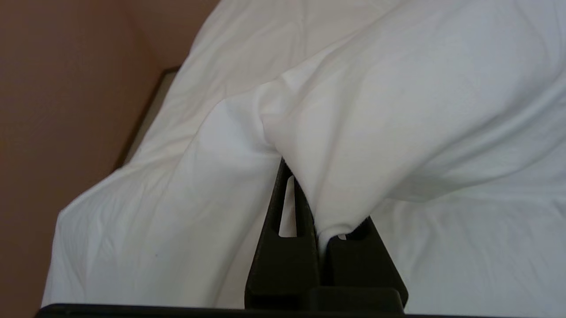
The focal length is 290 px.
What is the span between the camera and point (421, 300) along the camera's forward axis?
344mm

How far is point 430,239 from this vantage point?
39.1 cm

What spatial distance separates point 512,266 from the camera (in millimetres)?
348

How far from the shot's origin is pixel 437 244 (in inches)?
15.11

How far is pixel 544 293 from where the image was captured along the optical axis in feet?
1.075

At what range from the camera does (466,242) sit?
1.239 ft
